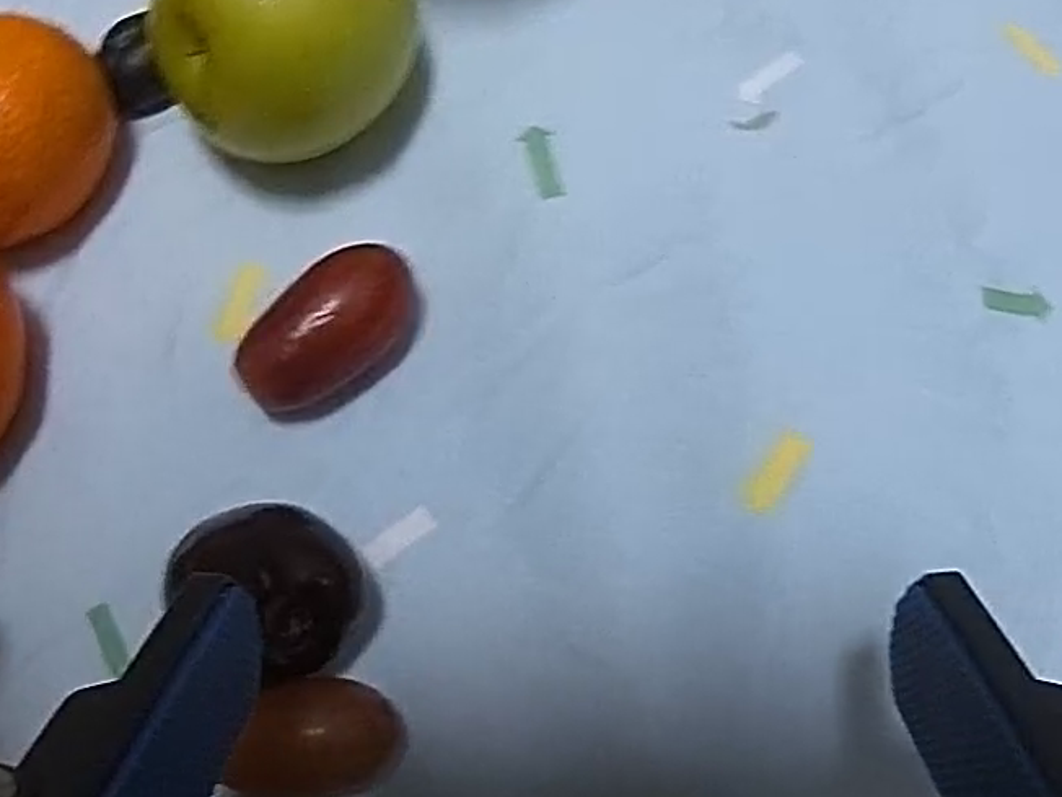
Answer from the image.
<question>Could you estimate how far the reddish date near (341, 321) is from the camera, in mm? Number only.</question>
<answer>155</answer>
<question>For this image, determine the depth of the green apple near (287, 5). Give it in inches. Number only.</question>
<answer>6.0</answer>
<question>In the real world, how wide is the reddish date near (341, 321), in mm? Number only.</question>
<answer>20</answer>
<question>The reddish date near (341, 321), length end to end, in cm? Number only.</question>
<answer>3.2</answer>
